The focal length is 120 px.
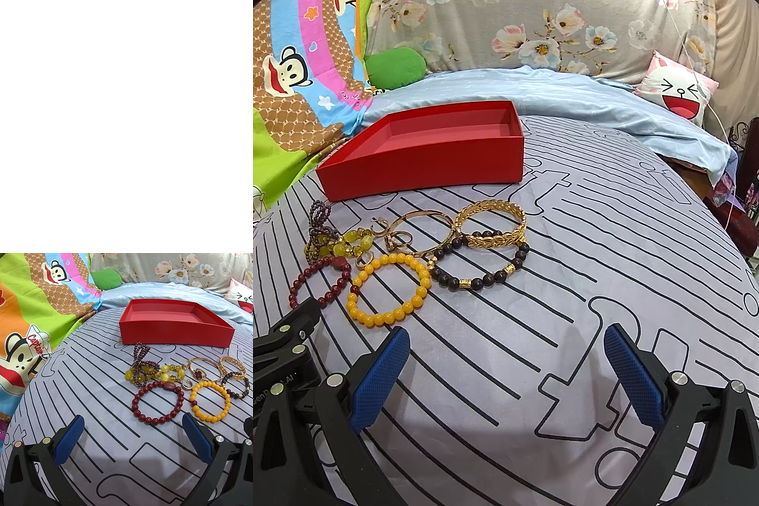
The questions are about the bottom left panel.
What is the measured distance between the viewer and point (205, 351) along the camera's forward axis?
19.2 centimetres

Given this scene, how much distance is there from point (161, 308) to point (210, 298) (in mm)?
569

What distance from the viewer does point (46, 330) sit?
0.280m

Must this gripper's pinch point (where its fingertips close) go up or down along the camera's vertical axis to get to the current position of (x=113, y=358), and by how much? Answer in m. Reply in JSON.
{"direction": "up", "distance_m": 0.072}

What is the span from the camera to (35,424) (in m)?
0.132

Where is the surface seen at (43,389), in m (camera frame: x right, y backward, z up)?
(-0.148, -0.177, -0.018)

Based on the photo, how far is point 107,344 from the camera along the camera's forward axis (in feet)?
0.798

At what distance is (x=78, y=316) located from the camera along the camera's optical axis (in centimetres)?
38.4

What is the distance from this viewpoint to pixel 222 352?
0.186 metres

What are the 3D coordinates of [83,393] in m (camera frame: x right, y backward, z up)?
(-0.061, -0.163, -0.020)

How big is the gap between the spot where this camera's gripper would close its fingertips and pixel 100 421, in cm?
4.0

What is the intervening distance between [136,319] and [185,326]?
0.177 m

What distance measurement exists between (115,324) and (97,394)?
0.237 meters

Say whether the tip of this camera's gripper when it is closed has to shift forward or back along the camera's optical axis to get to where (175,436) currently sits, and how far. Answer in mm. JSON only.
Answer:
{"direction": "back", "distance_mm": 23}

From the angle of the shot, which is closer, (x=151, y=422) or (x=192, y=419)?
(x=192, y=419)

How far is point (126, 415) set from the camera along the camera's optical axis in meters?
0.134

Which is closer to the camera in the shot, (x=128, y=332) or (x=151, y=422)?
(x=151, y=422)

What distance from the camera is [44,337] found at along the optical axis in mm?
279

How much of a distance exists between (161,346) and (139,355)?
0.254 feet

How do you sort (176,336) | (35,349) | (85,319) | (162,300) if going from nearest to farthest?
(176,336) → (35,349) → (162,300) → (85,319)

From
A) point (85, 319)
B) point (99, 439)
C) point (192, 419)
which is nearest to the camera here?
point (192, 419)

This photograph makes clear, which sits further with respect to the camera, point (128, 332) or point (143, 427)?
point (128, 332)

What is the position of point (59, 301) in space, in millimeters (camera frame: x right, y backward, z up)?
(-277, -356, 319)

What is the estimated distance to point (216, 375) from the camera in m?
0.153

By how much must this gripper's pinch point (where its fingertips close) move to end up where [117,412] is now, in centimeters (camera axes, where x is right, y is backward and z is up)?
(-1.7, -0.8, -0.5)

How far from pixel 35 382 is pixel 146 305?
15.76 inches

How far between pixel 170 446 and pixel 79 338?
0.304 metres
